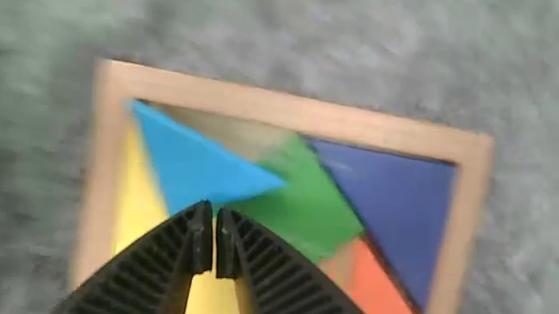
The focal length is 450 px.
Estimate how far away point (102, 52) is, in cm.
13.6
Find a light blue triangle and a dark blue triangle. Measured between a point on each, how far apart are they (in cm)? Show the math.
Light blue triangle: pixel (196, 170), depth ≈ 12.9 cm
Dark blue triangle: pixel (397, 193), depth ≈ 14.4 cm
Difference in the image plane ≈ 6.3 cm
Depth difference = 14.4 - 12.9 = 1.5 cm
Distance = √(difference in the image plane² + depth difference²) = √(6.3² + 1.5²) = 6.5 cm
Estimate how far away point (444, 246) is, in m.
0.148
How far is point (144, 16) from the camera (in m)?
0.136
